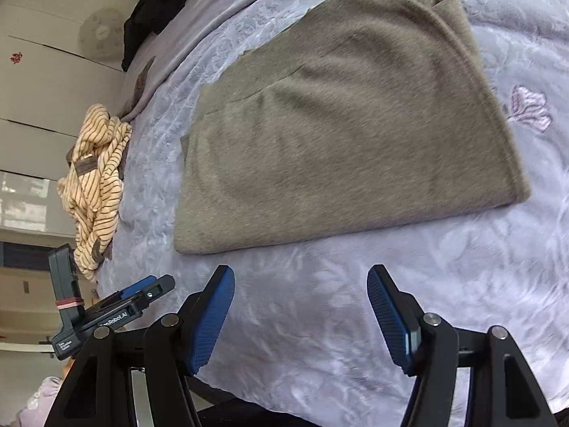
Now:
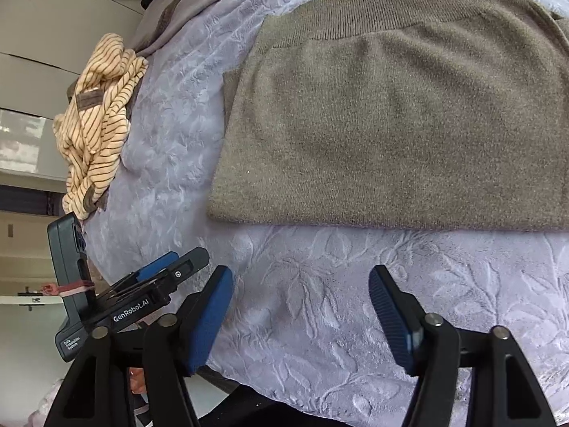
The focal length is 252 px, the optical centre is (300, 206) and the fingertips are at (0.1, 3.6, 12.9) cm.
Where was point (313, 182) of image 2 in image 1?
[235, 216]
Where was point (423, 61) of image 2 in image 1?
[301, 101]
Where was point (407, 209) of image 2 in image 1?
[288, 226]
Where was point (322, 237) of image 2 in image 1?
[248, 257]
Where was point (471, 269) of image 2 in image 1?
[345, 267]
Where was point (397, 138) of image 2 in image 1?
[282, 171]
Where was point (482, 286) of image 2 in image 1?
[354, 281]
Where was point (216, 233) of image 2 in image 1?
[187, 265]
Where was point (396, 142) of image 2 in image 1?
[282, 175]
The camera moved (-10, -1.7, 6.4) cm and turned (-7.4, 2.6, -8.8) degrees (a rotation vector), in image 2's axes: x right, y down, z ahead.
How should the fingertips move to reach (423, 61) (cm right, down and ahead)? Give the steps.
In image 1: (301, 101)
Lens distortion: too large to triangulate
Estimated depth ≈ 17.8 cm
Right of the camera ≈ 10.9 cm
Down from the camera ≈ -12.9 cm
From the fingertips = (right, down, depth) − fingertips = (10.9, -12.9, 17.8) − (0.1, 3.6, 12.9) = (10.8, -16.5, 4.9) cm
Between the fingers? no
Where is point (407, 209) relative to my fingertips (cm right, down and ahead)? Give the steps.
In image 1: (288, 226)
Lens distortion: small
With the camera's turn undone = (288, 226) rotated by (7.4, -2.6, 8.8) degrees = (276, 191)
Disparity in x = 276 − 407 = -131 px
Pixels from centre = 276 − 300 = -24 px
Depth = (focal length × move right − pixels from centre × move ahead) / disparity = (252 × (-10) − (-24) × 6.4) / (-131) = (-2520 − (-153.6)) / (-131) = -2366.4 / (-131) = 18.1 cm
Right of the camera ≈ 8.2 cm
Down from the camera ≈ 0.2 cm
From the fingertips = (right, down, depth) − fingertips = (8.2, 0.2, 18.1) − (0.1, 3.6, 12.9) = (8.1, -3.4, 5.2) cm
Between the fingers? no
